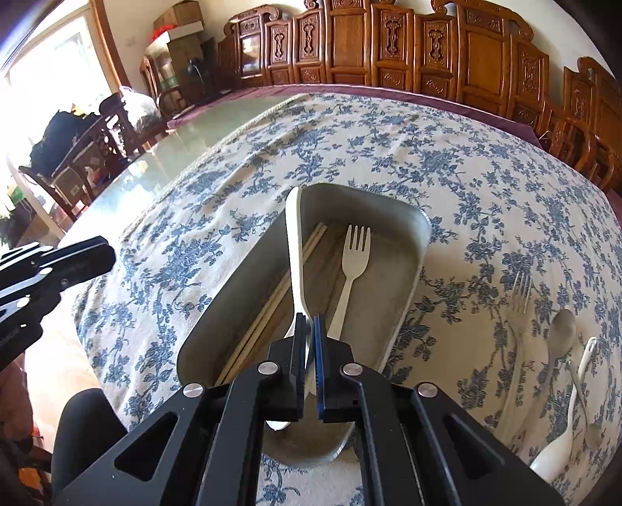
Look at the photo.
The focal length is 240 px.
Depth to pixel (155, 168), please. Measure in cm.
Approximately 46.8 cm.

More than 20 cm between the camera and pixel (321, 145)? Write 1 for yes and 0 for no.
1

Compute the depth of pixel (269, 67) in camera coordinates. Measure in cm.
Approximately 115.7 cm.

Between pixel (321, 145) and pixel (444, 117), what's the distance in cm?
Approximately 33.1 cm.

What's the distance from my viewpoint to pixel (444, 117) in cm?
Approximately 41.8 cm.

distance pixel (352, 466) and pixel (290, 401)
Measure in cm.
Approximately 12.2 cm.

